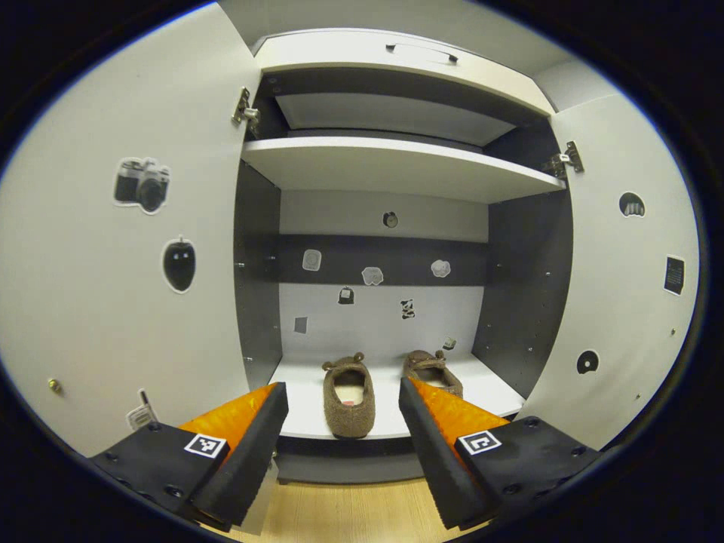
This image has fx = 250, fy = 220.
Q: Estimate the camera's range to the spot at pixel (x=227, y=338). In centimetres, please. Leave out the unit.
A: 23.0
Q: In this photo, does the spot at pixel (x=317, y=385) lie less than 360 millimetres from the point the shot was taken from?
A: No.
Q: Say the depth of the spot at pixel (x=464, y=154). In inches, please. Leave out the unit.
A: 11.2
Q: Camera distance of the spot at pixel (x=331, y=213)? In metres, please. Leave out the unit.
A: 0.551
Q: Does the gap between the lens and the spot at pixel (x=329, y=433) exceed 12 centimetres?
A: Yes.
